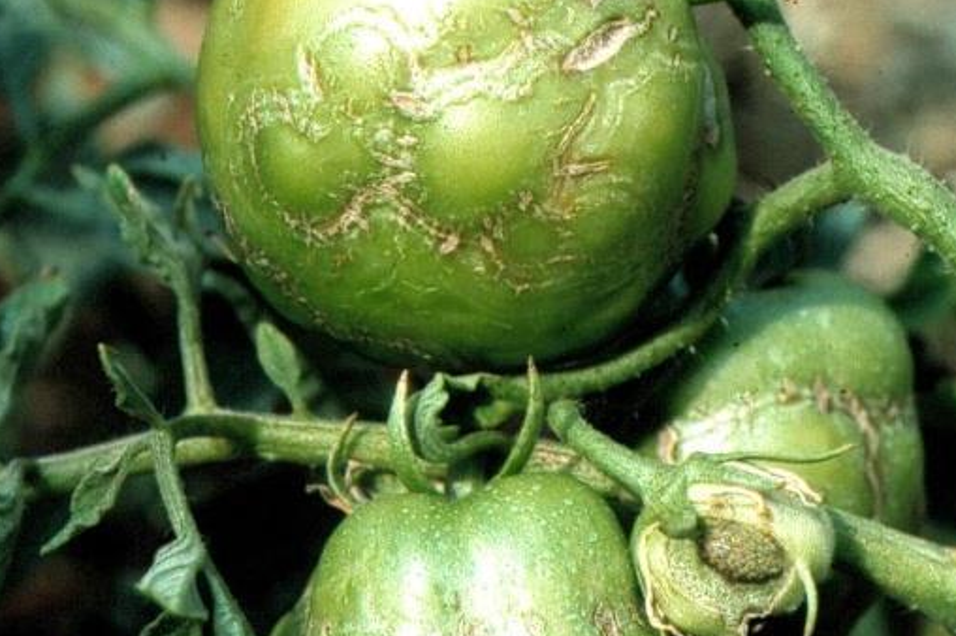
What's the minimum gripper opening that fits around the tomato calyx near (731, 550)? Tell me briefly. I'd estimate 2.1 centimetres.
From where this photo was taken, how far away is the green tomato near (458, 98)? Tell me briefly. 35.3 centimetres from the camera.
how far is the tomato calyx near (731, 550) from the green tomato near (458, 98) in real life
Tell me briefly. Looks like 5.7 centimetres.
